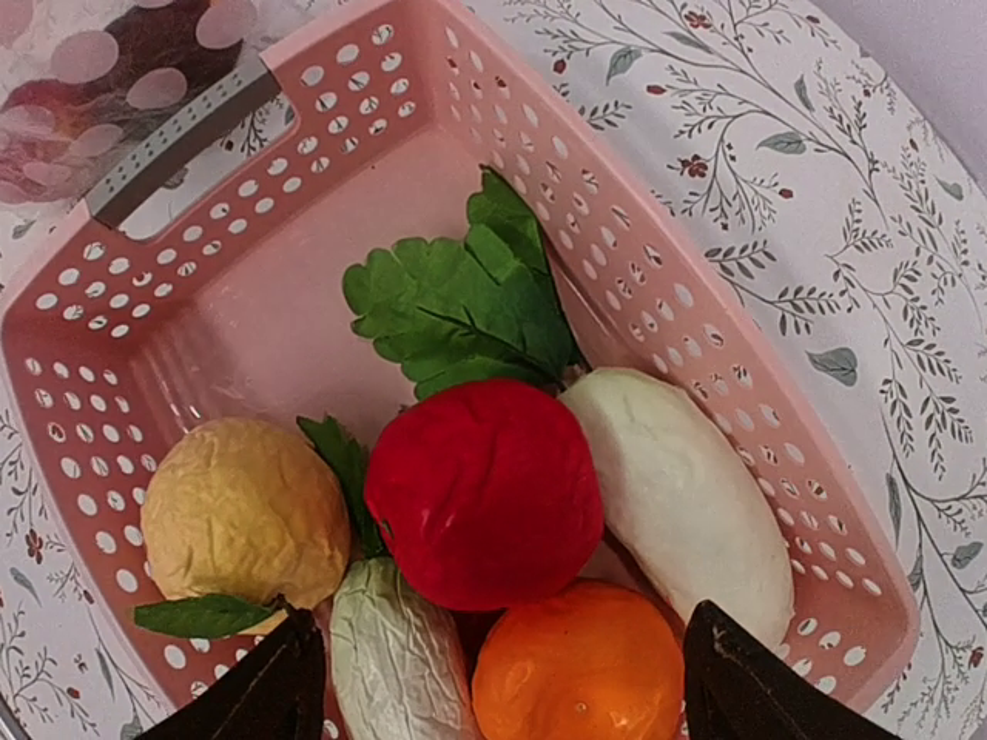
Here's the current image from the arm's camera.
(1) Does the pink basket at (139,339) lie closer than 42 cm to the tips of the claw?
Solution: yes
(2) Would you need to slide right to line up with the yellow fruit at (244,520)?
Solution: no
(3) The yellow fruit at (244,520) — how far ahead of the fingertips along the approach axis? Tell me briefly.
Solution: About 4.1 cm, forward only.
